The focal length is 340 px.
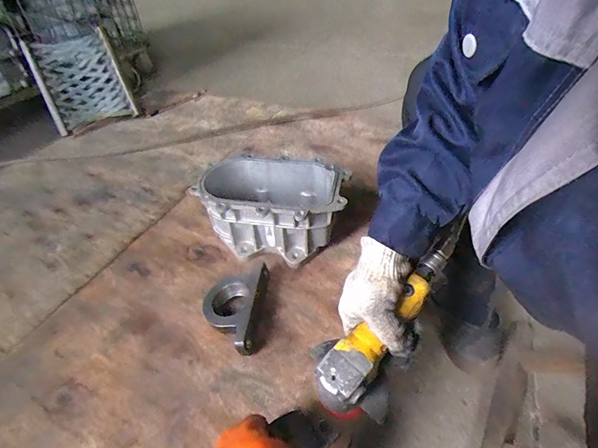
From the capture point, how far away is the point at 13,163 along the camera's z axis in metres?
1.000

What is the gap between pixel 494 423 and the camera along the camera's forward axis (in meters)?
0.503

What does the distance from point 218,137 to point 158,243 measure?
422mm

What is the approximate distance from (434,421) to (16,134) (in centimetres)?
164.5

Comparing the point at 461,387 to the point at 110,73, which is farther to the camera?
the point at 110,73

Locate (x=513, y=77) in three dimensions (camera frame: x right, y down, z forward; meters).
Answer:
(0.191, -0.131, 0.302)

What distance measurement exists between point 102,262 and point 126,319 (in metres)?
0.170

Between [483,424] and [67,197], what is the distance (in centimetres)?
97.6

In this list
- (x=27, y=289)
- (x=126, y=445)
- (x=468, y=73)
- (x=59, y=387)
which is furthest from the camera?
(x=27, y=289)

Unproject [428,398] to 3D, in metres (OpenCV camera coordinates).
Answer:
(0.208, 0.283, 0.547)

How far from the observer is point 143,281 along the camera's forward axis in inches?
24.35

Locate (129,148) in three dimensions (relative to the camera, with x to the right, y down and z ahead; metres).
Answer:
(-0.504, -0.224, 1.005)

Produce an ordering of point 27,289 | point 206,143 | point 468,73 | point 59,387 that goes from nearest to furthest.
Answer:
point 468,73 → point 59,387 → point 27,289 → point 206,143

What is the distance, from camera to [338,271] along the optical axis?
0.604 meters

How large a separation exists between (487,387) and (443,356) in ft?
0.247

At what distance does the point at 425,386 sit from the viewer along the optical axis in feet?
1.837

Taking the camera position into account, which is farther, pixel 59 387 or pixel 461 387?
pixel 461 387

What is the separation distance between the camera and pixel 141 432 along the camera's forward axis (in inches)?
17.04

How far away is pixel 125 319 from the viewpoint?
0.557 m

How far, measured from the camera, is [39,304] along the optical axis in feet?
1.948

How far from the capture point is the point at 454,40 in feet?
1.015

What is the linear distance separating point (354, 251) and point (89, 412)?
46.8 cm

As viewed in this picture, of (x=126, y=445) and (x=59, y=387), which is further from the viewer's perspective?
(x=59, y=387)
